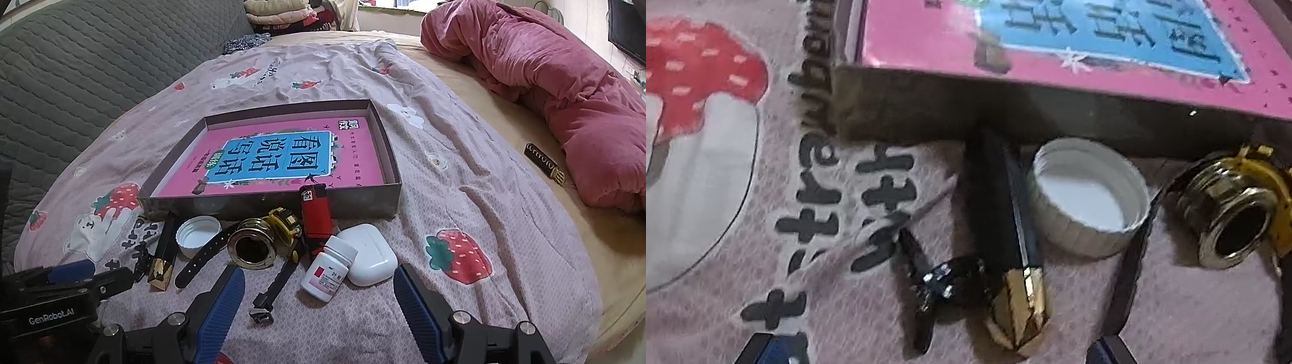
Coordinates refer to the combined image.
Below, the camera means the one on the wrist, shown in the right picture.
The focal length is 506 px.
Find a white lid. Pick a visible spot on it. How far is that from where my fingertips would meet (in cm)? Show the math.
Where the fingertips would meet: pixel (941, 341), depth ≈ 13.1 cm
White lid: pixel (1086, 197), depth ≈ 19.7 cm
Forward = object depth − fingertip depth = 19.7 − 13.1 = 6.6 cm
Right of the fingertips ≈ 5.8 cm
Down from the fingertips ≈ -4.0 cm
Straight-line distance = √(forward² + right² + down²) = √(6.6² + 5.8² + (-4.0)²) = 9.7 cm
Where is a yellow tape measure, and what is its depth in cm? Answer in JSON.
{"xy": [1286, 227], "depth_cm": 19.5}
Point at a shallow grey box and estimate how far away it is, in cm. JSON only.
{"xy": [1114, 119], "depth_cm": 19.8}
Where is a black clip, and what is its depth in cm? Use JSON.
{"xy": [943, 283], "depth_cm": 16.8}
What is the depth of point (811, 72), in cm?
21.5
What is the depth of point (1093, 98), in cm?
18.7
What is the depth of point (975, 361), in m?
0.162
